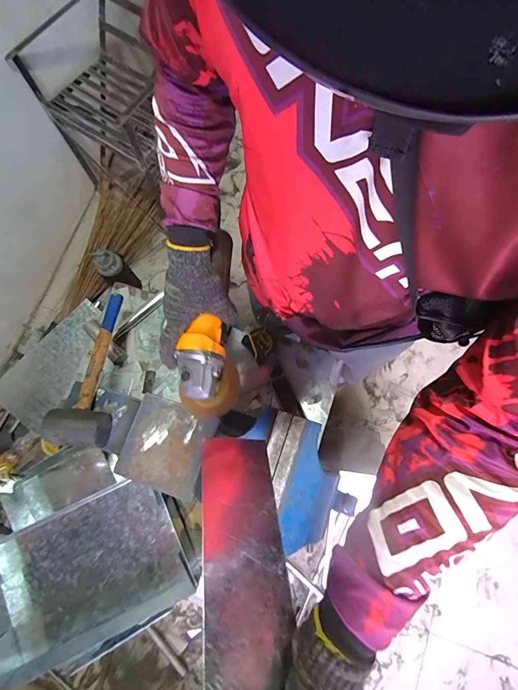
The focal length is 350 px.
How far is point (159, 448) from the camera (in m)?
0.62
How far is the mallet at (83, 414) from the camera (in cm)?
68.4
